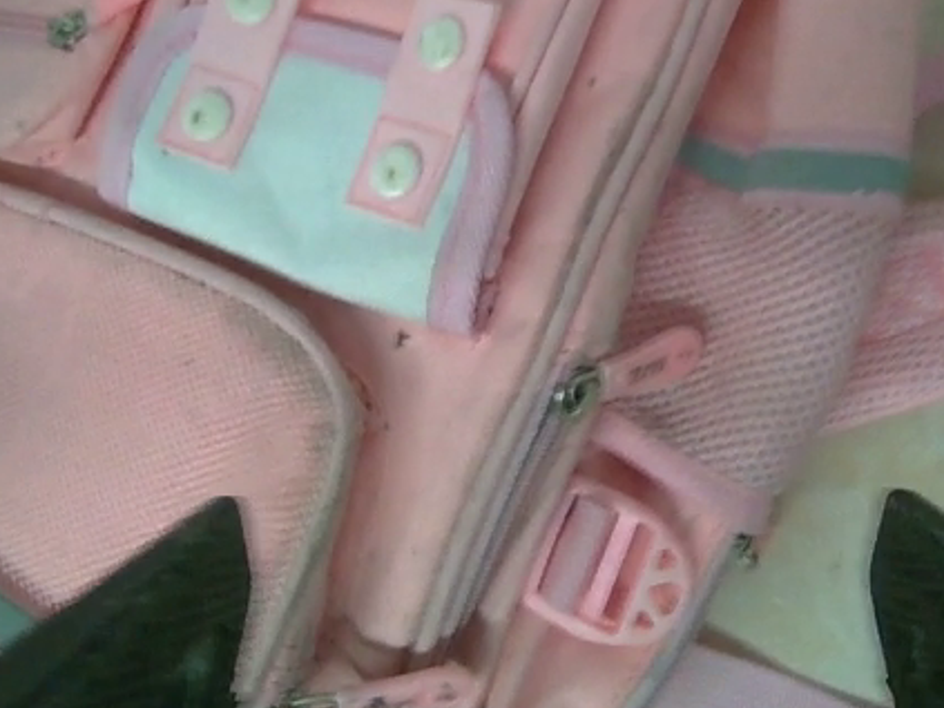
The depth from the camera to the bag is 197 mm.
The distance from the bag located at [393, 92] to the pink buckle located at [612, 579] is 119 mm.
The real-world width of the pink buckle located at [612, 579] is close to 34 mm.
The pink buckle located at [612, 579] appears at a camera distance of 194 mm.
